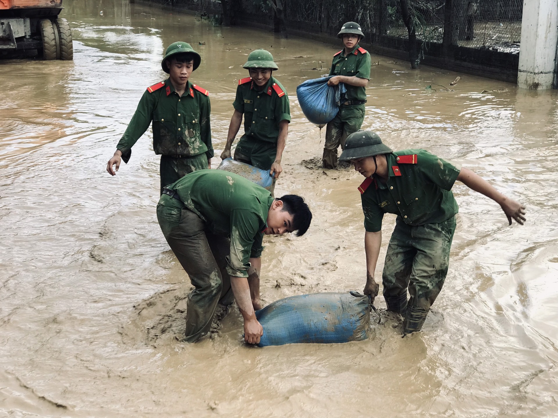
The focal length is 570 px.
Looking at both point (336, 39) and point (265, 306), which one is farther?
point (336, 39)

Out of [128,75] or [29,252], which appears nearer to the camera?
[29,252]

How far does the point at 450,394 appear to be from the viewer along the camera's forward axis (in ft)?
9.53

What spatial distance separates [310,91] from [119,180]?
2272mm

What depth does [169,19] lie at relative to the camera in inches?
898

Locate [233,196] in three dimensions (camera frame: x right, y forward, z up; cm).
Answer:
(-23, 291, 6)

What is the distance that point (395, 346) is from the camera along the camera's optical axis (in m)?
3.30

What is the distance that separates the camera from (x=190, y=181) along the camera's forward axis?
10.3 feet

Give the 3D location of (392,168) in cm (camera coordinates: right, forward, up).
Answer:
(64, 319, 23)

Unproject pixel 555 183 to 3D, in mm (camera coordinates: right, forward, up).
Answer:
(2719, 5570, 247)

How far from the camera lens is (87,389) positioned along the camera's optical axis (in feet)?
9.62

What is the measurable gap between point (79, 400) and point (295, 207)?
1.46m

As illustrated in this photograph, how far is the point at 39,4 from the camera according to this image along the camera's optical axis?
1152 centimetres

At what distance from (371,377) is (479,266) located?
156 centimetres

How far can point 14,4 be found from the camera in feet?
36.9

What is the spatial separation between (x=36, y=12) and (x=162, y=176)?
967 centimetres

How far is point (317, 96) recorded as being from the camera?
6.07 meters

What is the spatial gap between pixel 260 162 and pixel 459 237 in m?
1.76

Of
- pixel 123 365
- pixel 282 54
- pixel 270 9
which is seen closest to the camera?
pixel 123 365

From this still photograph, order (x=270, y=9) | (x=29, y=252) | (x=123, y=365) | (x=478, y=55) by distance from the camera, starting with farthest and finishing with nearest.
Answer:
(x=270, y=9), (x=478, y=55), (x=29, y=252), (x=123, y=365)

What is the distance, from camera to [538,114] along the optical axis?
8.22 metres

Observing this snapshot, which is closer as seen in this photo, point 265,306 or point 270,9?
point 265,306

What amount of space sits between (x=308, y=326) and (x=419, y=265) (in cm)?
74
